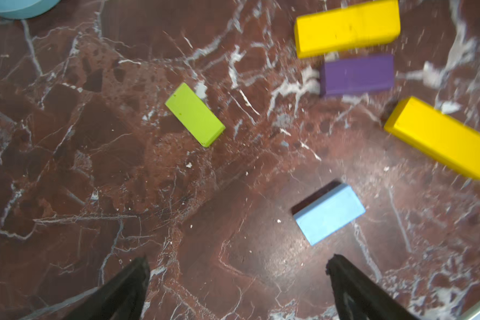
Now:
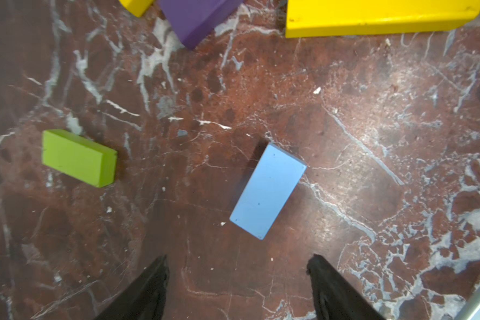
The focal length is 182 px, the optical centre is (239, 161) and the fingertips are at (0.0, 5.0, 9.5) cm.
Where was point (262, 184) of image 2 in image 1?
[331, 208]
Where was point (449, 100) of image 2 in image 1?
[454, 215]
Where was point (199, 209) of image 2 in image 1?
[266, 202]
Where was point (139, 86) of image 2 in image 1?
[271, 97]
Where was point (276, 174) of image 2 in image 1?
[344, 206]
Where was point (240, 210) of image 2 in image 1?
[307, 218]
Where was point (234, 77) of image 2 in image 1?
[340, 131]
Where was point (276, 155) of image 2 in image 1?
[350, 194]
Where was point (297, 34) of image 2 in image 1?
[392, 131]
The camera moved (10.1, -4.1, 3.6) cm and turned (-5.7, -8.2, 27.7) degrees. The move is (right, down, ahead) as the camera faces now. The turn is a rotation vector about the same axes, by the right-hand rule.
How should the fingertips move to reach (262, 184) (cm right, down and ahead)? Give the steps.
In image 1: (331, 208)
Lens distortion: small
Corrected for the turn = (331, 208) rotated by (5.7, 8.2, -27.7) degrees = (373, 135)
Shift in x = 373 − 262 = 111 px
Pixels from centre = 373 − 239 = 134 px
Depth = (focal length × move right − pixels from centre × move ahead) ÷ shift = (182 × 10.1 − 134 × 3.6) ÷ 111 = (1838.2 − 482.4) ÷ 111 = 1355.8 ÷ 111 = 12.2 cm
Right of the camera = (x − centre x) × depth ÷ focal length = (262 − 239) × 12.2 ÷ 182 = 1.5 cm
Down from the camera = (y − centre y) × depth ÷ focal length = (184 − 161) × 12.2 ÷ 182 = 1.5 cm
From the fingertips = (right, down, depth) − fingertips = (1.5, 1.5, 12.2) − (0.0, 5.0, 9.5) = (1.5, -3.5, 2.7) cm
Would the fingertips close on that exact spot? no
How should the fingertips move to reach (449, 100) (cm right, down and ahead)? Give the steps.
In image 1: (454, 215)
Lens distortion: small
Corrected for the turn = (454, 215) rotated by (5.7, 8.2, -27.7) degrees = (527, 70)
Shift in x = 527 − 449 = 78 px
Pixels from centre = 527 − 239 = 288 px
Depth = (focal length × move right − pixels from centre × move ahead) ÷ shift = (182 × 10.1 − 288 × 3.6) ÷ 78 = (1838.2 − 1036.8) ÷ 78 = 801.4 ÷ 78 = 10.3 cm
Right of the camera ≈ 11.9 cm
Down from the camera ≈ -3.3 cm
From the fingertips = (right, down, depth) − fingertips = (11.9, -3.3, 10.3) − (0.0, 5.0, 9.5) = (11.9, -8.3, 0.8) cm
Would the fingertips close on that exact spot? no
